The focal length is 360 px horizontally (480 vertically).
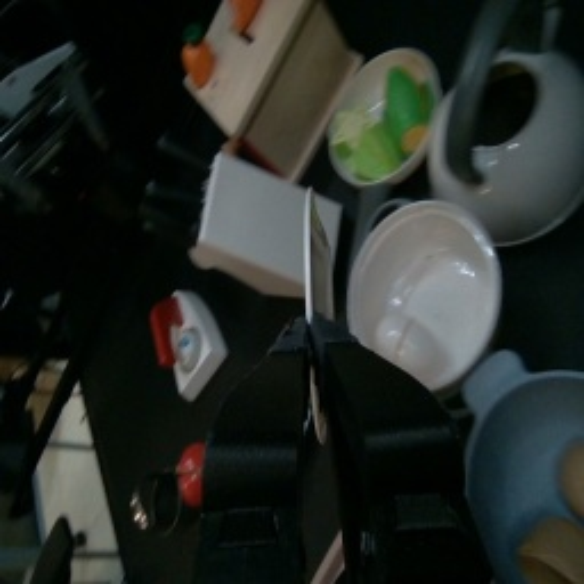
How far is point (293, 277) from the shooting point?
36.1 cm
